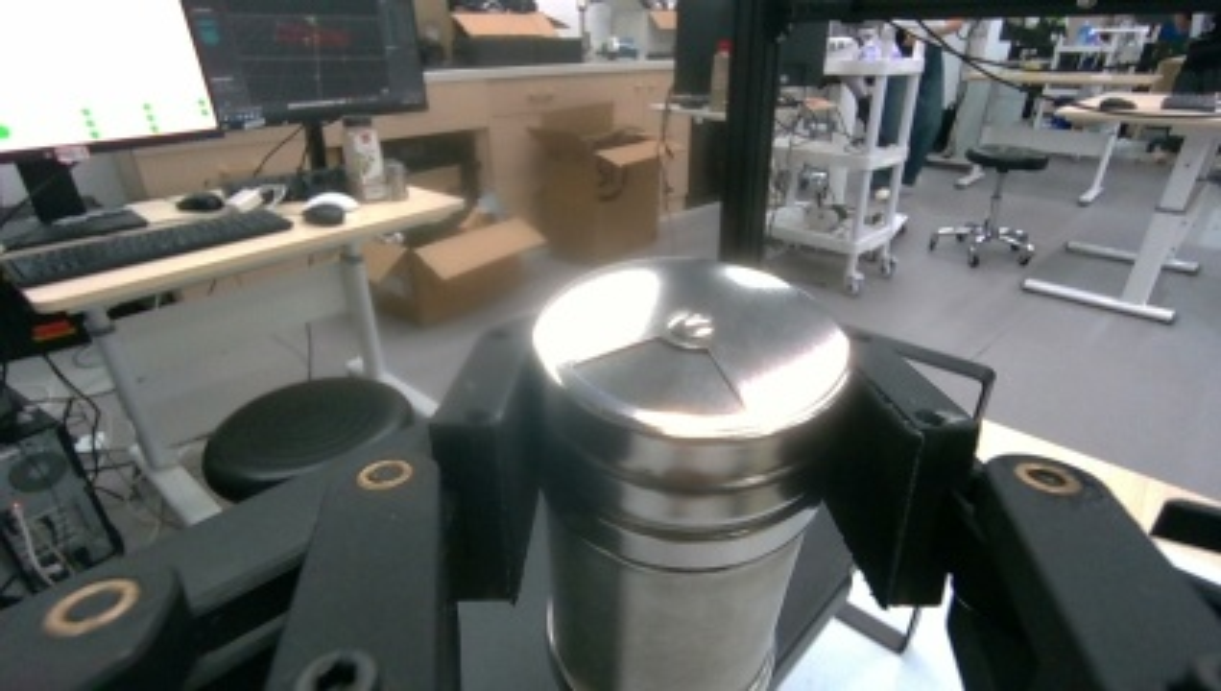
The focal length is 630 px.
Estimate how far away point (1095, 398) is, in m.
1.849
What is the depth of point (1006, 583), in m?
0.062
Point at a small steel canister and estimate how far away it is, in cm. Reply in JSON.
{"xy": [692, 352], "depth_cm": 7.8}
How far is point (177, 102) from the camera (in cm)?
128.0
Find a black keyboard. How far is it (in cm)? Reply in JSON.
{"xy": [64, 263], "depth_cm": 102.6}
